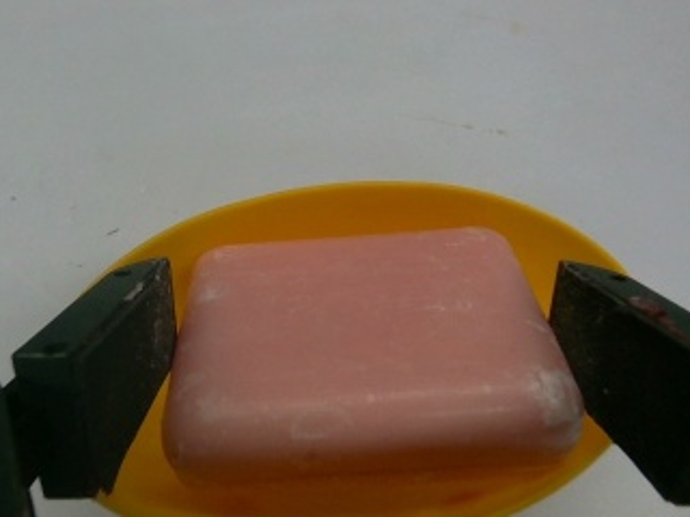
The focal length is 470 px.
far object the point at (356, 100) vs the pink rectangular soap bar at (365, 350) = The point at (356, 100)
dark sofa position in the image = Can't see any dark sofa
